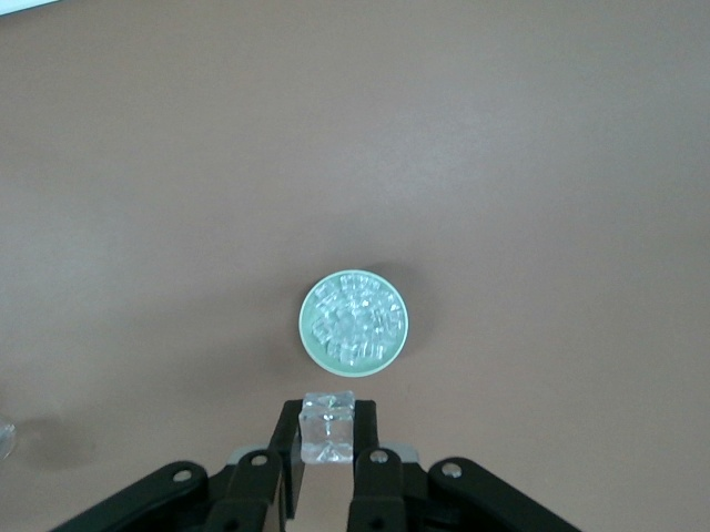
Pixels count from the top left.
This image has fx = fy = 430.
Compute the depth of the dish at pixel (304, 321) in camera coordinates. 53.3 centimetres
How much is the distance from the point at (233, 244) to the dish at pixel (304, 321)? 14.5 centimetres
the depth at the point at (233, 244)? 57.1 centimetres
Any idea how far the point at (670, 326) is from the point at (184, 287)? 65.7 centimetres
